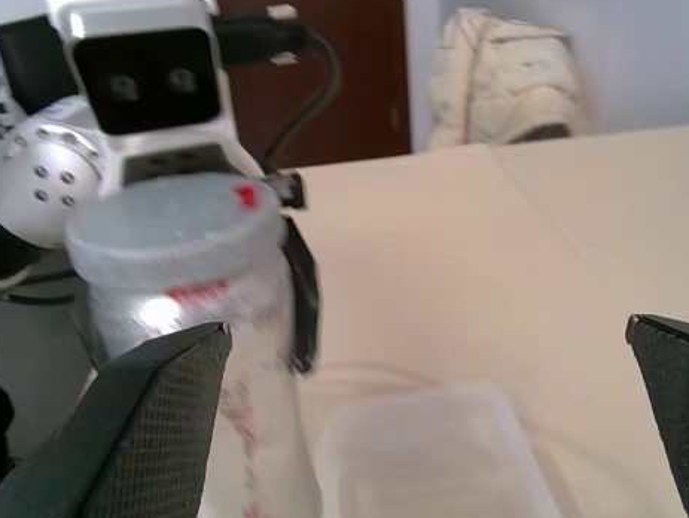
<question>Who's closer to the camera, point (x=180, y=296) or point (x=158, y=387)?</question>
<answer>point (x=158, y=387)</answer>
<question>I'd like the distance from the camera to point (x=110, y=344).</question>
<answer>0.151 m</answer>
<question>I'm trying to tell which is farther from the camera, point (x=563, y=46) or point (x=237, y=314).</question>
<answer>point (x=563, y=46)</answer>
<question>Where along the depth axis is point (x=119, y=82), counting from the camera?</question>
<answer>0.179 m</answer>
<question>At what distance from the camera does point (x=526, y=40) appear?</question>
<answer>1.200 m</answer>
<question>Say how far point (x=237, y=314) is from point (x=563, y=46).</question>
<answer>1.247 m</answer>
<question>Determine the distance from point (x=119, y=82) to point (x=526, y=40).</question>
<answer>1.182 m</answer>
